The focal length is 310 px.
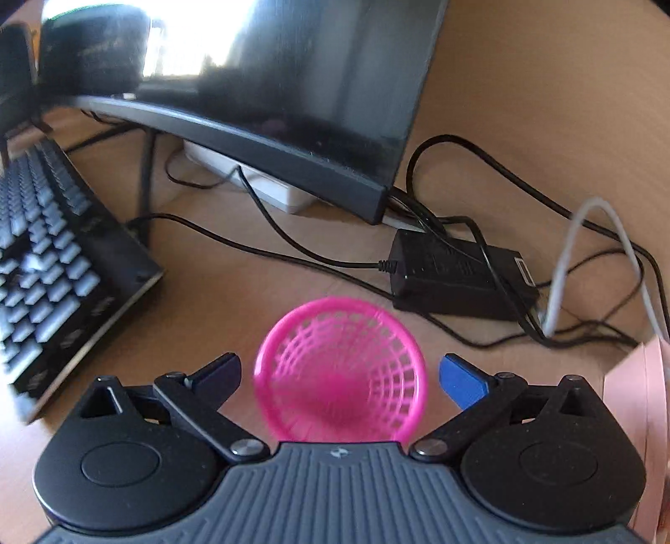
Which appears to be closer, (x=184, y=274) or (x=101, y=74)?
(x=184, y=274)

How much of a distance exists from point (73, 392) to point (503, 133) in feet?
1.10

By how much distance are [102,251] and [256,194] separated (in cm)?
14.3

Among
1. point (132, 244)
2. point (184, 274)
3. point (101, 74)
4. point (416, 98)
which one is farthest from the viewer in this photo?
point (101, 74)

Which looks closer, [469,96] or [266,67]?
[266,67]

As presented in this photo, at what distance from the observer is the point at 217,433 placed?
6.3 centimetres

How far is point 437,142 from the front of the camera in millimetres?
236

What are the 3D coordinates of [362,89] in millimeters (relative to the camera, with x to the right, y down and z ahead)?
(14, -90, 118)

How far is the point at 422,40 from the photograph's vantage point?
0.301 feet

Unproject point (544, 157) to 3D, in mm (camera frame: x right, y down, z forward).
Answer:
(168, -107, 189)

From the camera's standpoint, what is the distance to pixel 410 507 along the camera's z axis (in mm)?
43

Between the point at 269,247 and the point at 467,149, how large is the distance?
0.17m

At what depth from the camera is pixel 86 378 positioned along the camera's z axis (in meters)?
0.13

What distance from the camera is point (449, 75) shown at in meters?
0.20

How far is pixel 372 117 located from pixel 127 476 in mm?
148

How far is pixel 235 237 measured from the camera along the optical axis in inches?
8.50

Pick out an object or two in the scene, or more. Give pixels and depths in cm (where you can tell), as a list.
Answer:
- black power brick (460, 272): 19.5 cm
- pink mesh basket (341, 372)

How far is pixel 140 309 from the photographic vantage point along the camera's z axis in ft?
0.54
